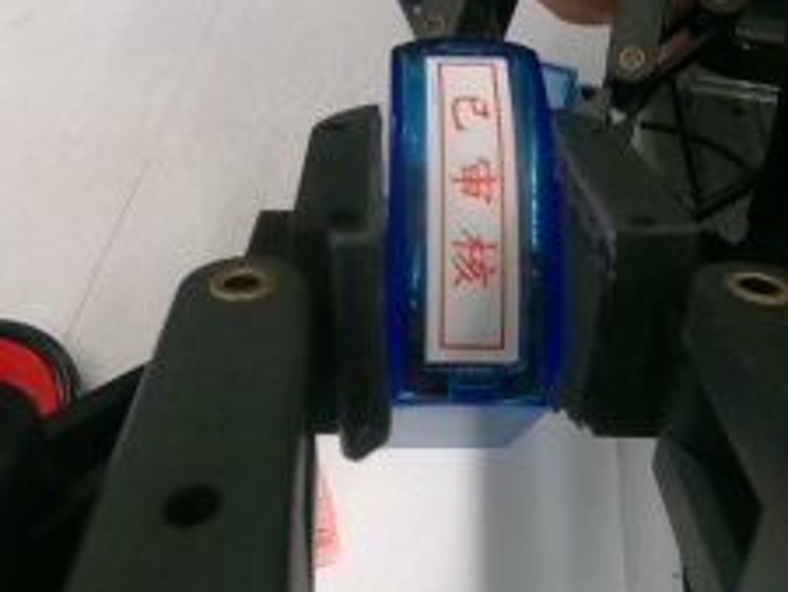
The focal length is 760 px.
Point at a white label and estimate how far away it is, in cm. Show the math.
Pixel: (471, 113)
Edges: (472, 57), (472, 362)
Apparent span = 362 - 57 = 305 px
True span ~ 4.4 cm
Distance from the camera = focal length * true span / apparent span = 760 * 4.4 / 305 = 11.0 cm
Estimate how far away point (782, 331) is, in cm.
7.2
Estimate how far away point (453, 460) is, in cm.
23.4
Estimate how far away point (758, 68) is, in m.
0.775
